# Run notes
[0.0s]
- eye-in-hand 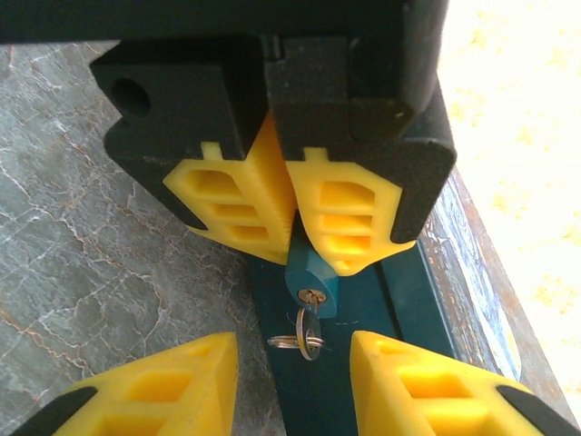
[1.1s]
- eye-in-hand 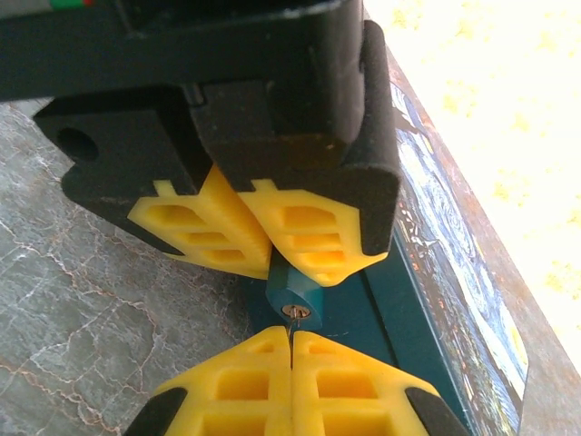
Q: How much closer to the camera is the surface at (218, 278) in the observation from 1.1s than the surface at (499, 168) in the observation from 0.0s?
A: 315 millimeters
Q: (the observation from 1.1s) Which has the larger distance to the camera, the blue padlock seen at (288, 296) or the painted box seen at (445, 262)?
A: the painted box
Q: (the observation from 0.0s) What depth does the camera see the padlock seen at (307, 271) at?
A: 90 millimeters
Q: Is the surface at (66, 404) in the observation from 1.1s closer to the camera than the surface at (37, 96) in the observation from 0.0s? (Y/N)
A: Y
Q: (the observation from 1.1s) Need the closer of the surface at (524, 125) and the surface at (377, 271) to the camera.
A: the surface at (377, 271)
